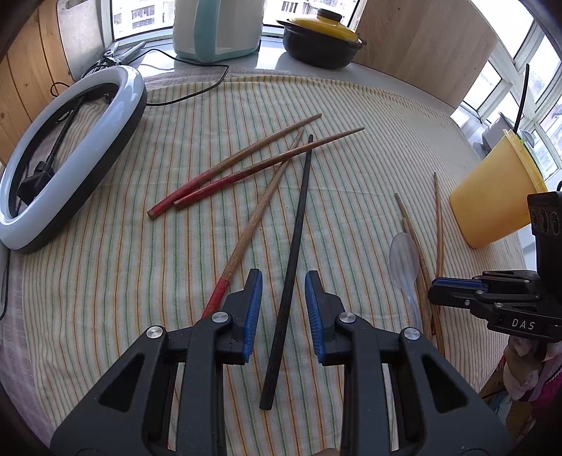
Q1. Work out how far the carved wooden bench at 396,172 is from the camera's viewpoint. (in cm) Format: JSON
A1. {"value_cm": null}

Q2. Locate any scattered red-ended chopsticks with one point. Format: JSON
A2. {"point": [244, 173]}

Q3. How far is the spot at pixel 302,382 from me, looking through this camera (cm)? Format: JSON
A3. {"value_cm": 11.5}

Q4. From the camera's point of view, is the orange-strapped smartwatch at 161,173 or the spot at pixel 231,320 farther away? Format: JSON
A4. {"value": null}

Q5. What distance is the spot at pixel 236,252 from the camera at (cm)? Format: JSON
A5. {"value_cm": 14.4}

